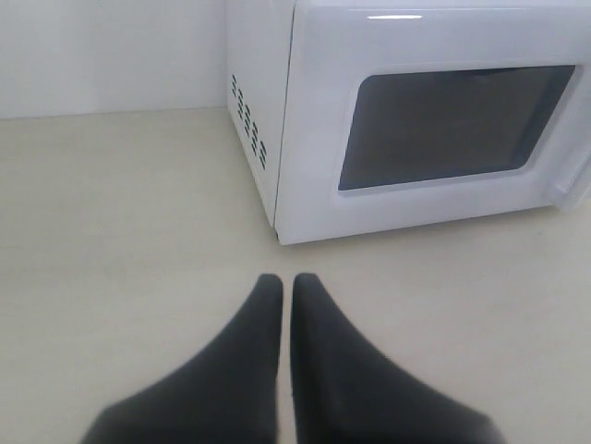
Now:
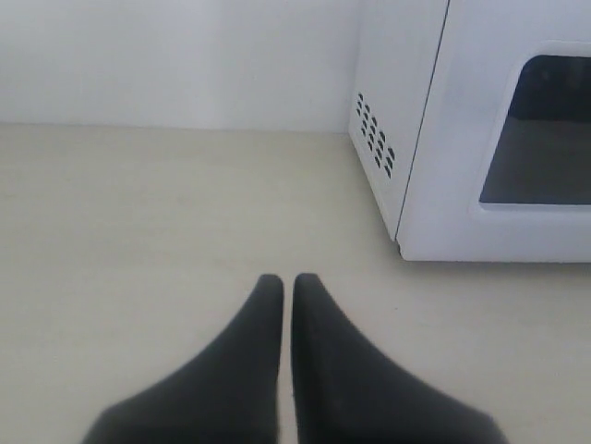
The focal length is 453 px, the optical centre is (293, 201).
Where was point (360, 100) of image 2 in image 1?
[234, 81]
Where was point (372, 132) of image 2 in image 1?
[247, 119]
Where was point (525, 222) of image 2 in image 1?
[377, 201]
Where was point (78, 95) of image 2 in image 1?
out of view
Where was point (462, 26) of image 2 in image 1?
[304, 53]
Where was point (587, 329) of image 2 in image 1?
[427, 283]
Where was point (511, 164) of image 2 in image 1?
[360, 158]
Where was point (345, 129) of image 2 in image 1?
[224, 102]
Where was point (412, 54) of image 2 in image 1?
[270, 59]
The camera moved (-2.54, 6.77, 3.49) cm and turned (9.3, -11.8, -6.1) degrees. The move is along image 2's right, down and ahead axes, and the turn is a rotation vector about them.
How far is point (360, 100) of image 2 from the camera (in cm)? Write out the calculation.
Same point in image 1: (234, 81)
Lens distortion: small
With the camera's turn undone = (234, 81) rotated by (-9.3, 11.8, 6.1) degrees = (337, 157)
Shift in y = 157 - 100 = 57 px
Pixels from centre = 157 - 201 = -44 px
Depth = (focal length * move down - pixels from centre * move ahead) / shift = (453 * 6.77 - (-44) * 3.49) / 57 = (3066.81 - (-153.56)) / 57 = 3220.37 / 57 = 56.5 cm
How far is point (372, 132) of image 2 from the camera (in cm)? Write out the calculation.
Same point in image 1: (247, 119)
Lens distortion: small
With the camera's turn undone = (247, 119) rotated by (-9.3, 11.8, 6.1) degrees = (346, 194)
Shift in y = 194 - 132 = 62 px
Pixels from centre = 194 - 201 = -7 px
Depth = (focal length * move down - pixels from centre * move ahead) / shift = (453 * 6.77 - (-7) * 3.49) / 62 = (3066.81 - (-24.43)) / 62 = 3091.24 / 62 = 49.9 cm
